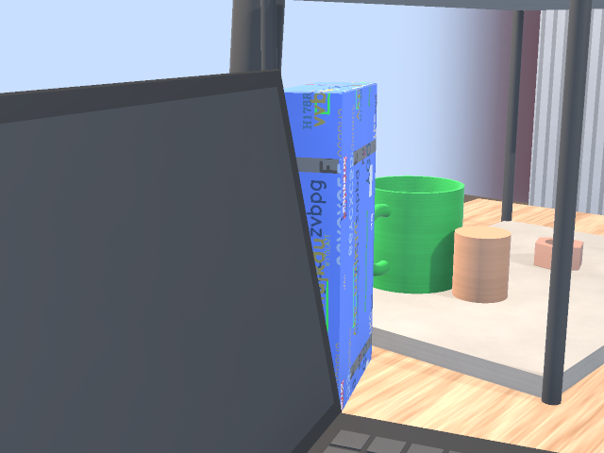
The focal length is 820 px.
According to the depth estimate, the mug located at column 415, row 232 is 63.8 centimeters from the camera.
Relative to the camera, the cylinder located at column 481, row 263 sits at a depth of 62.0 centimeters.
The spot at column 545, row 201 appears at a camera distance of 124.4 centimeters.
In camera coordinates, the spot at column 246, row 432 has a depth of 35.3 centimeters.
